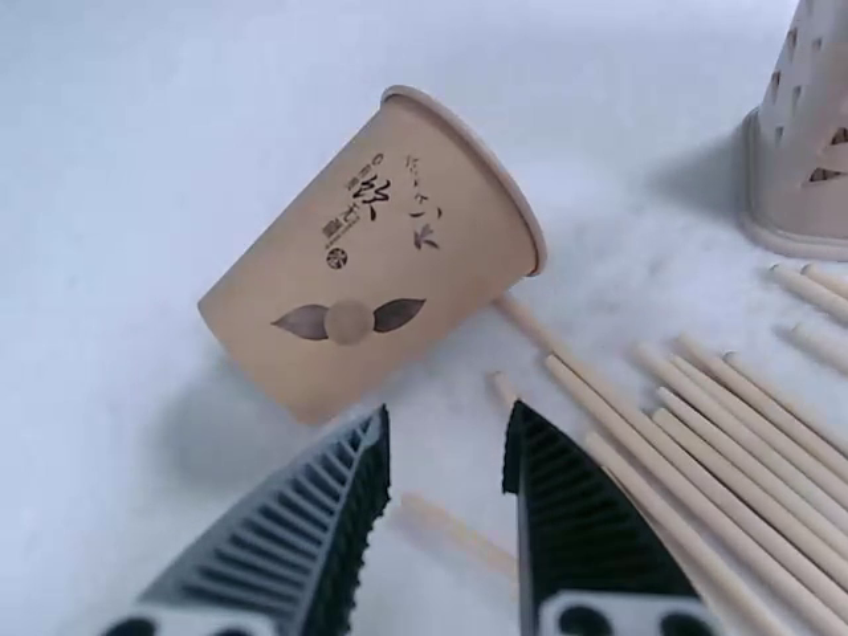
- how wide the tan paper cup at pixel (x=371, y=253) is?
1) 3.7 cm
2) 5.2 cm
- 2) 5.2 cm
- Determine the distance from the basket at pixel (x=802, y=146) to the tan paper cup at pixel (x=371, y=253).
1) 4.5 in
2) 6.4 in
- 1) 4.5 in
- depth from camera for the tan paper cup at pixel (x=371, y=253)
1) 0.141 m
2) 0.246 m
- 1) 0.141 m
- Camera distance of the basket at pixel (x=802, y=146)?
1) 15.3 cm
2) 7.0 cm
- 1) 15.3 cm
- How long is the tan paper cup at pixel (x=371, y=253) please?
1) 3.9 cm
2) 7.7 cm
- 2) 7.7 cm
